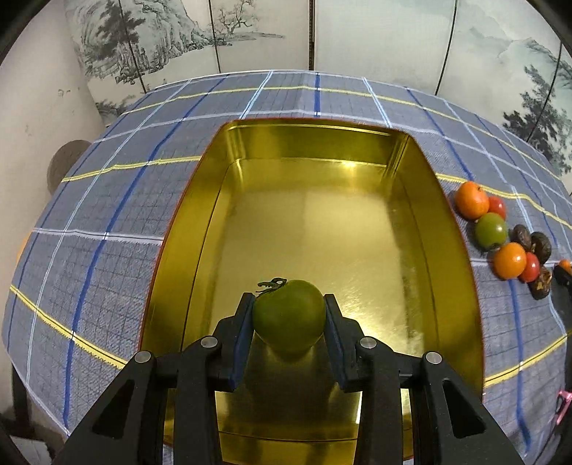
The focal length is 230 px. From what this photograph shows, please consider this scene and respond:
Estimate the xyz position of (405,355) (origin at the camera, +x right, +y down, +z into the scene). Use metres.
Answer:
(0.046, 0.047, 0.068)

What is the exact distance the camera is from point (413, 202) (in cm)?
17.0

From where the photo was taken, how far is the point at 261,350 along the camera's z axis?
0.409 ft

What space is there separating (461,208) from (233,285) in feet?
0.729

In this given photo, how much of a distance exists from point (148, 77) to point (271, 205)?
1.298 m

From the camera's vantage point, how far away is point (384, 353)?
6.6 centimetres

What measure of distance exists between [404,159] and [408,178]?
20mm

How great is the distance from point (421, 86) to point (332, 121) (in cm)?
79.0

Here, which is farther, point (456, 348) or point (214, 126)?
point (214, 126)

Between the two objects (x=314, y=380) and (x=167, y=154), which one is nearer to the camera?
(x=314, y=380)

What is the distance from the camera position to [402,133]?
0.550 feet

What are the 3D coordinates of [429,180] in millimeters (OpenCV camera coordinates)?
(109, -40, 143)

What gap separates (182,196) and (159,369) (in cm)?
10.4

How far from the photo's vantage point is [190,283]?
0.476 ft

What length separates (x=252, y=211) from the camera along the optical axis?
7.22 inches

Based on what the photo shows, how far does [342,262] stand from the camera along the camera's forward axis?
0.157m

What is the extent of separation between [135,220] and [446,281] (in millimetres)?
267

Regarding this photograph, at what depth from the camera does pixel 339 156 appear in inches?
8.02

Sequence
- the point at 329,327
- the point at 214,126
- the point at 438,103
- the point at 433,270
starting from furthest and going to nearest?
the point at 438,103, the point at 214,126, the point at 433,270, the point at 329,327

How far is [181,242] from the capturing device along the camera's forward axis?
0.135m

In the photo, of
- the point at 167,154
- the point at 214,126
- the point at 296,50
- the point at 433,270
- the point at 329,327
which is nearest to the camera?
the point at 329,327

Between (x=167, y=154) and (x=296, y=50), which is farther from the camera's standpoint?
(x=296, y=50)

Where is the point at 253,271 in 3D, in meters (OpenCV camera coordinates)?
(-0.023, 0.027, 0.154)
